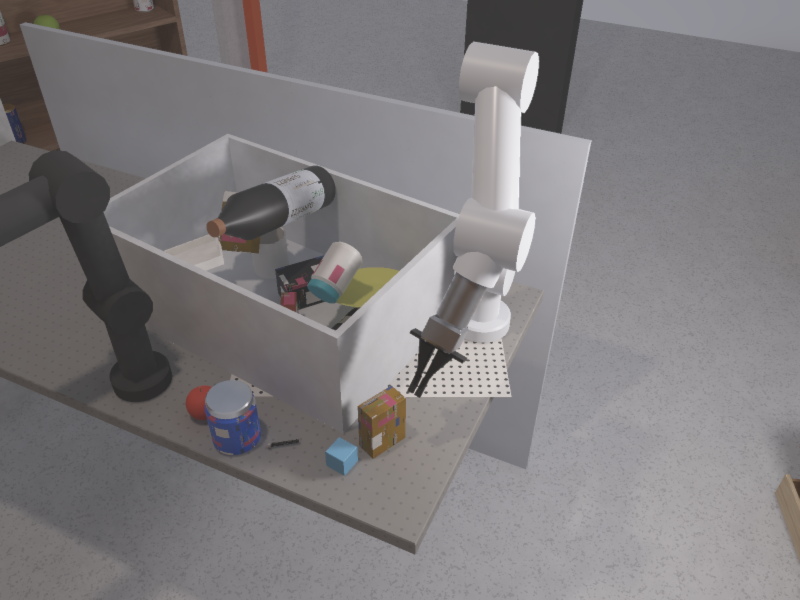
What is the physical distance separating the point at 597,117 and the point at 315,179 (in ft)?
9.628

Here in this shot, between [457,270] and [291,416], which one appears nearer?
[457,270]

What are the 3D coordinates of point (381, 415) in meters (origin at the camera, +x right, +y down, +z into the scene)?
(-0.029, 0.181, 1.134)

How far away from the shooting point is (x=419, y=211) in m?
1.385

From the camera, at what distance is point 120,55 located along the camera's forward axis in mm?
1876

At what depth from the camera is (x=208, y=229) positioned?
4.106 ft

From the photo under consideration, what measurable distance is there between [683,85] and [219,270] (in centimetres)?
365.1

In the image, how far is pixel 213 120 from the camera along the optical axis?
6.130 ft

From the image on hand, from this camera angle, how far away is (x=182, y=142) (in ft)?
6.446

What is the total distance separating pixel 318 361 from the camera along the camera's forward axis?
1.148m

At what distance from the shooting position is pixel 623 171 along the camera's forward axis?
351.3 centimetres

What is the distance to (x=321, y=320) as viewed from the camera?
4.738ft

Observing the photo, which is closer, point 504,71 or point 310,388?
point 504,71

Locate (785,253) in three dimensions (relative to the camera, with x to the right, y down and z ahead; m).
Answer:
(1.602, -0.193, 3.000)

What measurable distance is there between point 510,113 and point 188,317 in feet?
2.212

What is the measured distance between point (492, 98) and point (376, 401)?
49.5 centimetres

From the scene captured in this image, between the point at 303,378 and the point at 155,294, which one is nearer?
the point at 303,378

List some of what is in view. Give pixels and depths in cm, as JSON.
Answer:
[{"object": "jar", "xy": [232, 417], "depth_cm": 113.0}, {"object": "block", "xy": [341, 456], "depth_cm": 114.4}]
